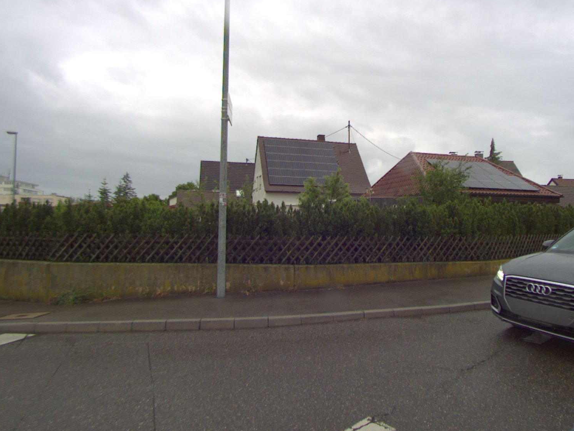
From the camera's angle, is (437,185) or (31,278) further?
(437,185)

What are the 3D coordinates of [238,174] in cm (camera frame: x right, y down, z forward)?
(-662, -541, 5277)

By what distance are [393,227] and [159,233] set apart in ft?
17.5

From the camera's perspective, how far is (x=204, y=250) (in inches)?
312

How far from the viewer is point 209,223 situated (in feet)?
27.7

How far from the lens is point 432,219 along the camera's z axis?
8687 millimetres

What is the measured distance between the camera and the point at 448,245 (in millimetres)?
9080

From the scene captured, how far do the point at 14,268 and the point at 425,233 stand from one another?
890cm

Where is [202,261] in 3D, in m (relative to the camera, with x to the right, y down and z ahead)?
(-1.83, 0.95, 8.39)

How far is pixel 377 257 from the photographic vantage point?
8.37m

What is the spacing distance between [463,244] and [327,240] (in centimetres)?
351

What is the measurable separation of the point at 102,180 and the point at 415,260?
1500 inches

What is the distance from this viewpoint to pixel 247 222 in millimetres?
8156

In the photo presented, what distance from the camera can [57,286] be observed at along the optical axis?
26.0 feet

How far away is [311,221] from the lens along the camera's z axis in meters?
8.25

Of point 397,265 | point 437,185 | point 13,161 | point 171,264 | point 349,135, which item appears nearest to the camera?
point 171,264

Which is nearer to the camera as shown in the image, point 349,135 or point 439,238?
point 439,238

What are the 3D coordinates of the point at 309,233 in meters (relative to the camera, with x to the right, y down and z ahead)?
(0.48, 0.37, 8.20)

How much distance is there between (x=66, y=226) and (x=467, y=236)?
9.15 m

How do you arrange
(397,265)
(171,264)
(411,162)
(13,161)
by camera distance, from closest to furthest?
(171,264) → (397,265) → (411,162) → (13,161)

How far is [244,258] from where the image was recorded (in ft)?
26.9

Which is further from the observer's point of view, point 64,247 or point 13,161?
point 13,161

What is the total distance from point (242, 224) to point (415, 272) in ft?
13.1
